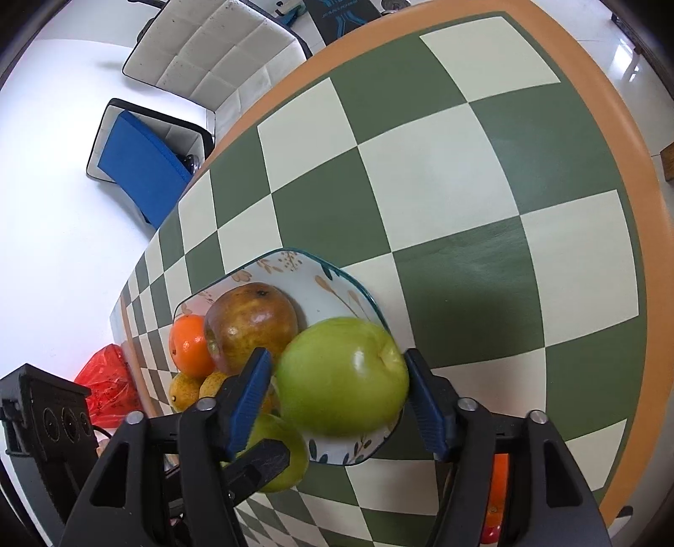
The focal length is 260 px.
Note to self: check how much farther the spot at pixel <414, 118> is from the camera than the spot at pixel <526, 166>.
[a] 25 cm
[b] 12 cm
[c] 6 cm
[d] 3 cm
d
Depth of the spot at pixel <263, 270> from the viewer?
[a] 17 cm
[b] 63 cm
[c] 120 cm
[d] 33 cm
a
what depth is the spot at pixel <531, 323> at
[a] 24 cm
[b] 11 cm
[c] 5 cm
[d] 53 cm
b
please estimate depth for the spot at pixel <406, 376>
[a] 24 cm
[b] 9 cm
[c] 14 cm
b
